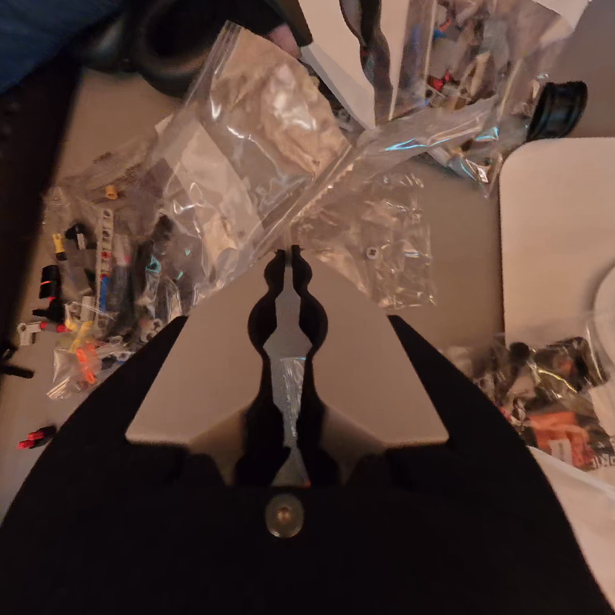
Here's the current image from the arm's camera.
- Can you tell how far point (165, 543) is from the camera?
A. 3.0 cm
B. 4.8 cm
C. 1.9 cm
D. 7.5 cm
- B
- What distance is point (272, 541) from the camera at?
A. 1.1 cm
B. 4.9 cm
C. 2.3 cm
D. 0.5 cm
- B
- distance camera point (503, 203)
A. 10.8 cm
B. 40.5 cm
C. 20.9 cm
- C
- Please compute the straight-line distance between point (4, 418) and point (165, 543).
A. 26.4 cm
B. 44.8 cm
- A
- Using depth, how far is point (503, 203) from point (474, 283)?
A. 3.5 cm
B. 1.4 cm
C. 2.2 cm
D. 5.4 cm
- D
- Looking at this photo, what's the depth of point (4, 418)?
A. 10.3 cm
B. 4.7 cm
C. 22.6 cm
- C
